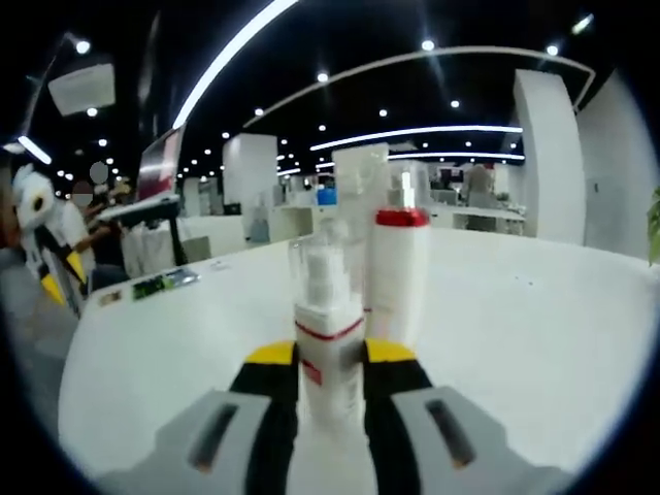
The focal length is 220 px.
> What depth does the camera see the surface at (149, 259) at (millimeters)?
~1249 millimeters
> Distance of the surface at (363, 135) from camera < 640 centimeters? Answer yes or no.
yes
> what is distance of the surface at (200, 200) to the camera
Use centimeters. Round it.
~474 centimeters
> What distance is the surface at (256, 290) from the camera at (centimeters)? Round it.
~33 centimeters
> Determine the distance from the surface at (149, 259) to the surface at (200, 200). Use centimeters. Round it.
~418 centimeters
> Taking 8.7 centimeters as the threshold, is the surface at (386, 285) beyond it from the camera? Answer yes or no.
yes
